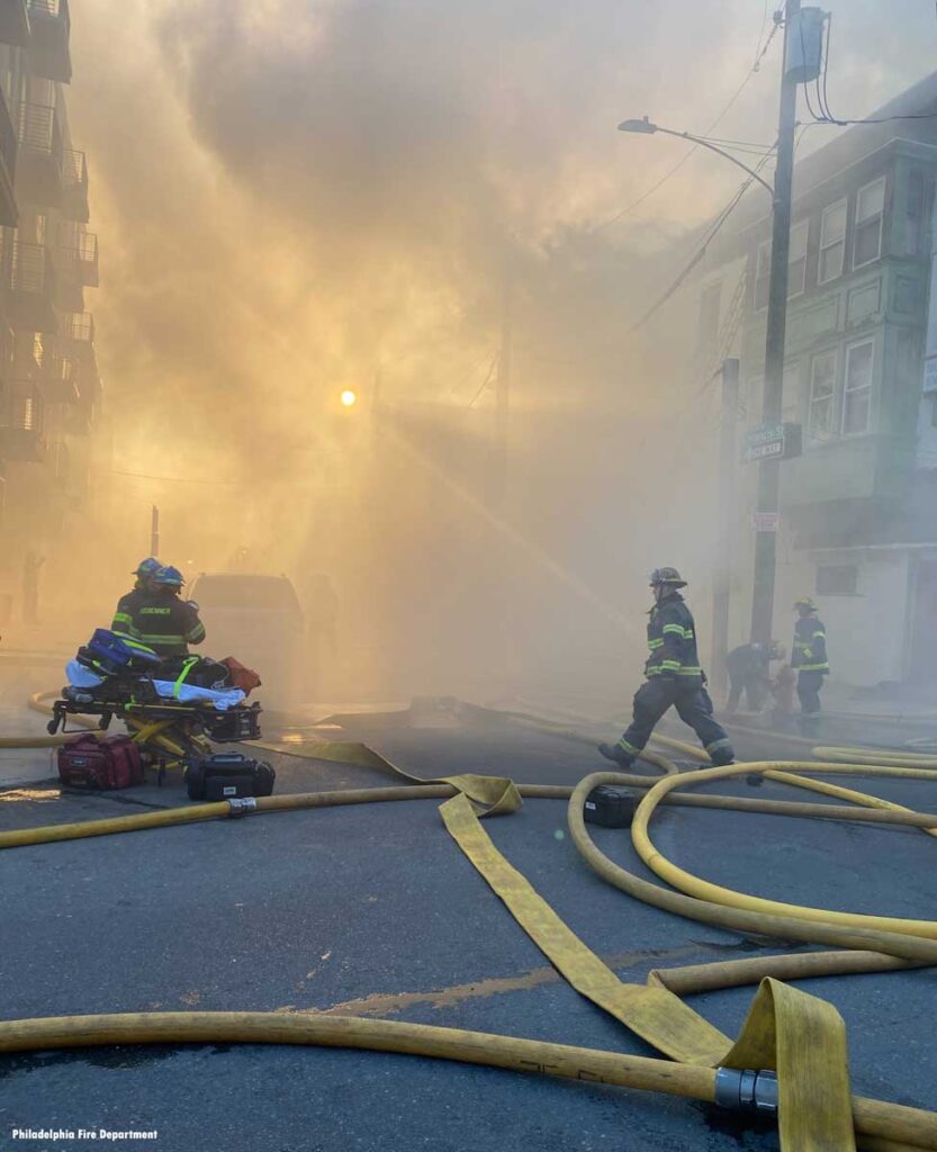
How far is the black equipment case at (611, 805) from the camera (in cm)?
476.2
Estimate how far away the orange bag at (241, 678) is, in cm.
591.0
